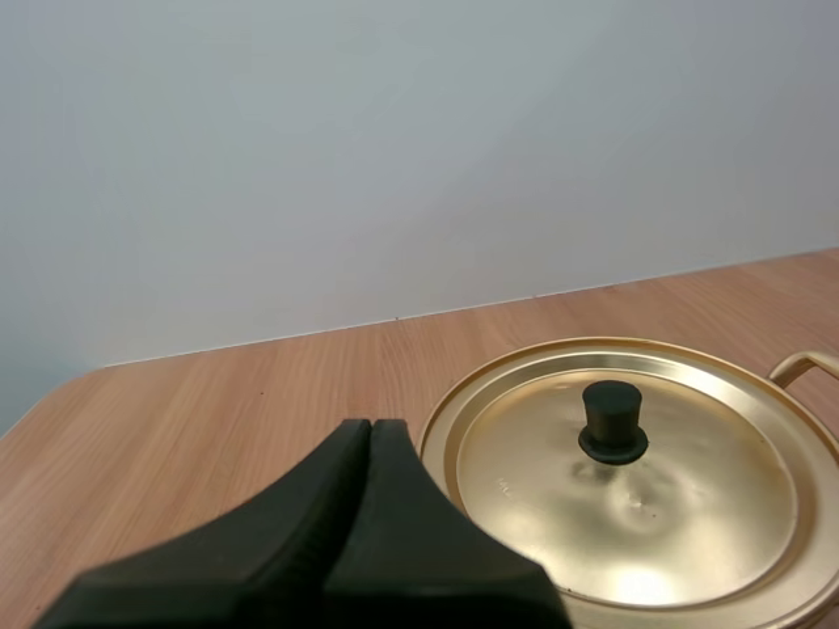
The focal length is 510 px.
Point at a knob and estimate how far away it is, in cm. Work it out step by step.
Location: (612, 422)
Opposite edges: (613, 380), (613, 464)
Size in pixels = 464 − 380 = 84 px
True size ≈ 3.4 cm
Distance = focal length × true size / size in pixels = 510 × 3.4 / 84 = 20.6 cm
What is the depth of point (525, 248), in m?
0.484
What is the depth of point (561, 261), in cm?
49.3
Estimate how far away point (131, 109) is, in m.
0.400
